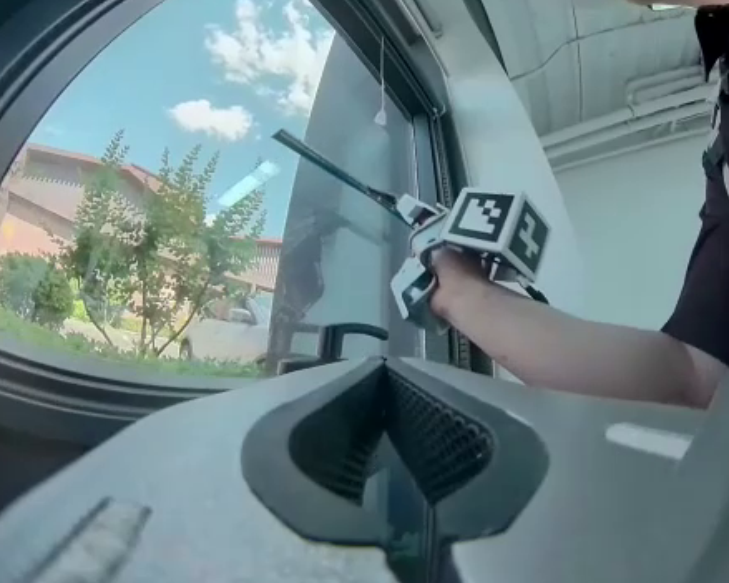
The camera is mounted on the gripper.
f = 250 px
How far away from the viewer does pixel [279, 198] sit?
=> 16.0 in
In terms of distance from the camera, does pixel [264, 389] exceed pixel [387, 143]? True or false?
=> false
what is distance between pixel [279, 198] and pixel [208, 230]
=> 5.4 in
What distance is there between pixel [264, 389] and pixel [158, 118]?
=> 15.1 in
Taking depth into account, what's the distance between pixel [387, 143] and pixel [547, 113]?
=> 77.6 in
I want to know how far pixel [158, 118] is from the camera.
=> 9.2 in
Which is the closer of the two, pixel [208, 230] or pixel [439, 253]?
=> pixel [439, 253]
